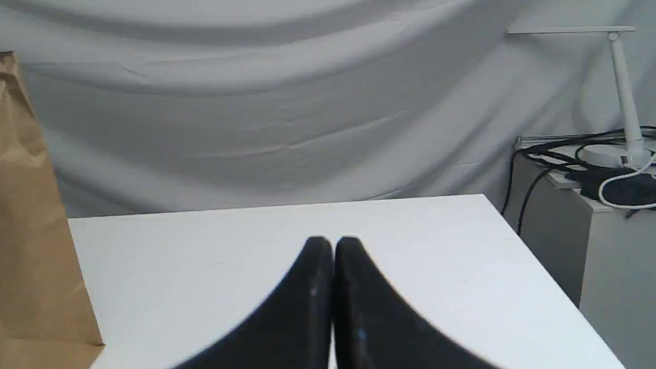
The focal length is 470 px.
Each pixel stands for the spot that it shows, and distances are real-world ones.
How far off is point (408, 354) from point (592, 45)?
1.374 metres

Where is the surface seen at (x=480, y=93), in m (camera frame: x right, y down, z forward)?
(0.401, -0.238, 1.239)

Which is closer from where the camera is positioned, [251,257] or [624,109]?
[251,257]

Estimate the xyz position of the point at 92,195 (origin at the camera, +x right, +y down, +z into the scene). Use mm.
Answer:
(-607, 28, 1247)

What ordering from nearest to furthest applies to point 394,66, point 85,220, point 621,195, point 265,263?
point 265,263 → point 85,220 → point 621,195 → point 394,66

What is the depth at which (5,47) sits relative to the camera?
1.067m

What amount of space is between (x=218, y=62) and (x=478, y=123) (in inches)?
27.37

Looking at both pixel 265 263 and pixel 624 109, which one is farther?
pixel 624 109

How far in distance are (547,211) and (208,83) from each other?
2.798 feet

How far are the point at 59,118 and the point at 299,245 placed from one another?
844 millimetres

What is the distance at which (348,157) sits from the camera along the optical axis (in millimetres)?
1264

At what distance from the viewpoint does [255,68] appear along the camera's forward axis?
3.646 ft

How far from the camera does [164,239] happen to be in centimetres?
63.7

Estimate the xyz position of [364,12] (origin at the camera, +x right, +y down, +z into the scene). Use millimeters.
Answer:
(82, -393, 1066)

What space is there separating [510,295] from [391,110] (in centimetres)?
78.3

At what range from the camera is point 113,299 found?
521mm

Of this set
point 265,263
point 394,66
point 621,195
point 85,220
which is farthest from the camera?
point 394,66

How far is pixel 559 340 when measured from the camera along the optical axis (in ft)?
1.405

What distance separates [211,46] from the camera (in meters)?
1.081

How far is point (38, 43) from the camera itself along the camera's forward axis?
106.4 centimetres

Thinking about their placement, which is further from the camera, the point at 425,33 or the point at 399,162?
the point at 399,162

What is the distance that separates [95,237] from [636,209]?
97.5 centimetres

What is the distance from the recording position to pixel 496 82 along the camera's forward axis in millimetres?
1229
